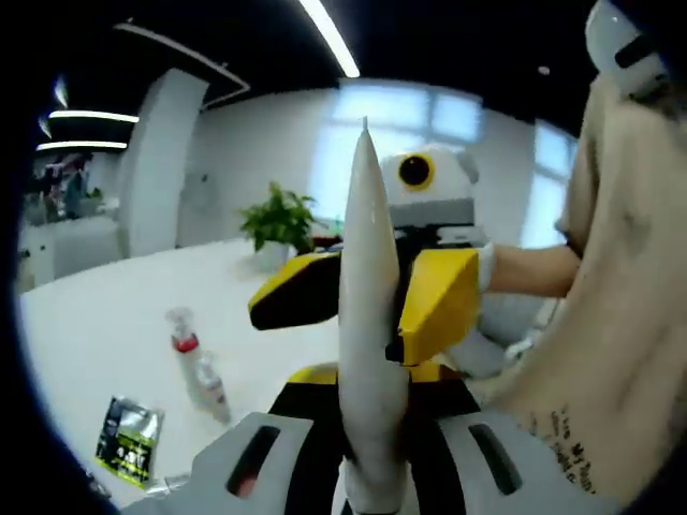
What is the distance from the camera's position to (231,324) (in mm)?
494

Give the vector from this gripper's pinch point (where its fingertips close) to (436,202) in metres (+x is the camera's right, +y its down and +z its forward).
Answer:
(0.051, -0.093, 0.024)

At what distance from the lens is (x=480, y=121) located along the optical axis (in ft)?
6.047

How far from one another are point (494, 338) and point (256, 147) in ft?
10.228

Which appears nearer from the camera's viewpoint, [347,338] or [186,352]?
[347,338]

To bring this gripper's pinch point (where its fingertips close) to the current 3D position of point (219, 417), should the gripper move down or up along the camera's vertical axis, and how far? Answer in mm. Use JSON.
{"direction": "down", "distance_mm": 175}

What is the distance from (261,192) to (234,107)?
1532 mm

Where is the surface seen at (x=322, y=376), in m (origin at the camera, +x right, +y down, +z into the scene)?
(-0.019, 0.048, 0.089)

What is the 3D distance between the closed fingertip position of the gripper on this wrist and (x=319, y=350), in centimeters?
40.8

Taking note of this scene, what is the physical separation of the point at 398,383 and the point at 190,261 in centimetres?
111.5

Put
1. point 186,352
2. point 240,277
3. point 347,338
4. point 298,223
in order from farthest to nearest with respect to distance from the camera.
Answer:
1. point 298,223
2. point 240,277
3. point 186,352
4. point 347,338

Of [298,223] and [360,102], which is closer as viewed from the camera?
[298,223]

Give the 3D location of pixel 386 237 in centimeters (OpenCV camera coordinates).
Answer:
(0.7, -0.9, 7.2)

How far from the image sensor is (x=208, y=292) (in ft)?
2.002

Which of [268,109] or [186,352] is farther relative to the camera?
[268,109]

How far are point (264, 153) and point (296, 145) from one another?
441 mm

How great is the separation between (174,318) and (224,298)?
0.449 metres

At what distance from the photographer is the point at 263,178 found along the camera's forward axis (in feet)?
7.761

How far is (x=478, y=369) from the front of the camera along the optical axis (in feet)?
3.303

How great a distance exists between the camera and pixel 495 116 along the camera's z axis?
5.845 ft

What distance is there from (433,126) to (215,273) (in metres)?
2.291

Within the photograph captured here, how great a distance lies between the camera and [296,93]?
2122 mm

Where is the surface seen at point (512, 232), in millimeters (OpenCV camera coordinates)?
(1516, -331, 1993)

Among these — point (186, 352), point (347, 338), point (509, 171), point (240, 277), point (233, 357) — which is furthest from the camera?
point (509, 171)

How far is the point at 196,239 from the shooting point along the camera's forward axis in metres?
2.675

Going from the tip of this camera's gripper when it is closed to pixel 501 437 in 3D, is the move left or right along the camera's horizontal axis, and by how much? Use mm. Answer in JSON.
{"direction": "right", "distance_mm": 41}

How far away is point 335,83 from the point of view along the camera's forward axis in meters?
2.026
